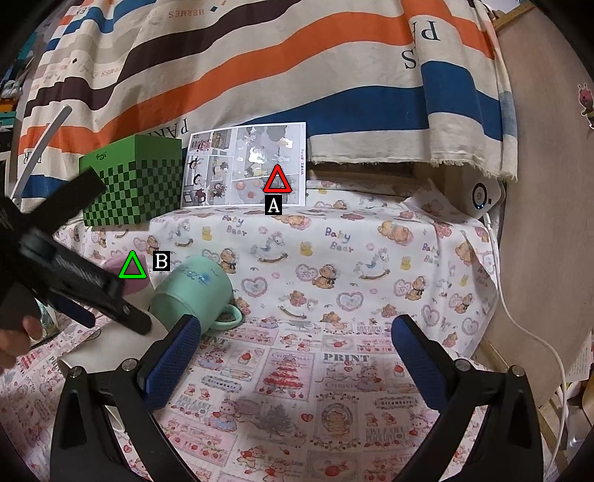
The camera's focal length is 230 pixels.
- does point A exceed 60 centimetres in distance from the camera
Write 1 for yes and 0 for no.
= 0
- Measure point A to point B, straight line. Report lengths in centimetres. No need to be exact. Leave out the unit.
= 26
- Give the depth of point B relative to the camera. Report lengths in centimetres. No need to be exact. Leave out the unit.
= 22
